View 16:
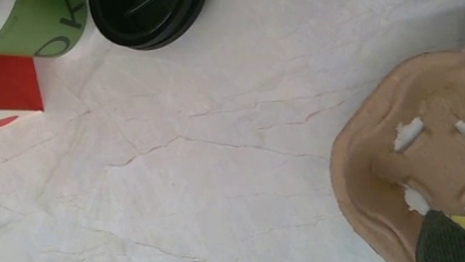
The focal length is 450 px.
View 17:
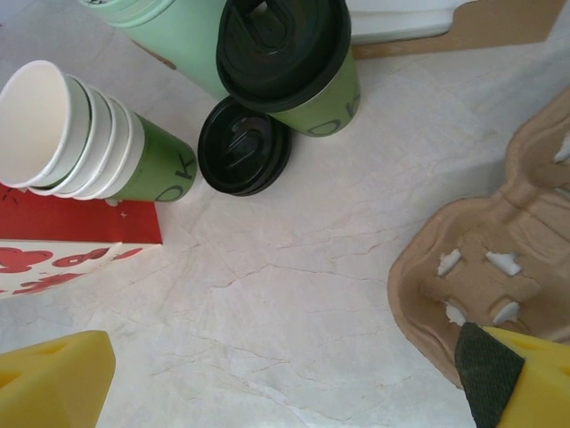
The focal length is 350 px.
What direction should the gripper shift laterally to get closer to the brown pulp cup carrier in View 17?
Right
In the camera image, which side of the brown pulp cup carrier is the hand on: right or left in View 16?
Left
